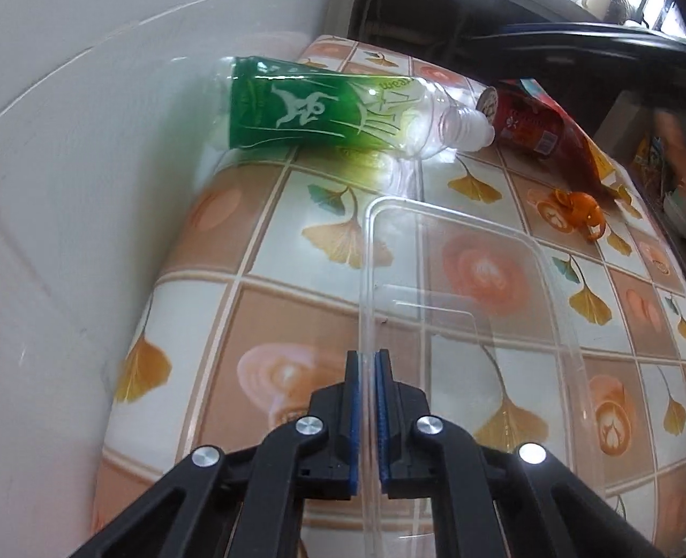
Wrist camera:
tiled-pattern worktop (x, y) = [233, 308]
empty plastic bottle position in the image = [317, 110]
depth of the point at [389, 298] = 17.2 centimeters
